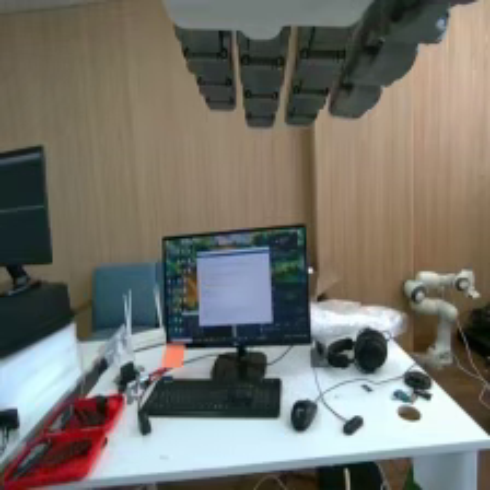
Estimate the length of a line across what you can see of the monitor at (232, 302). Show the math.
Actual span ≈ 53.8 cm
Opposite edges: (164, 305), (306, 299)
Span in the image = √((306 − 164)² + (305 − 299)²) = 142 px
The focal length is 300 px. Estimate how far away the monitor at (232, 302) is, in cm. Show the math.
Distance = focal length × actual span ÷ span in the image = 300 × 53.8 ÷ 142 = 113.7 cm
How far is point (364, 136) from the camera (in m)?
2.543
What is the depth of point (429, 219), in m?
2.740
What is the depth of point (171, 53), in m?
2.712
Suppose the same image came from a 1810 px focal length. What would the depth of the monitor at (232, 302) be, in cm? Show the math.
Distance = focal length × actual span ÷ span in the image = 1810 × 53.8 ÷ 142 = 685.8 cm
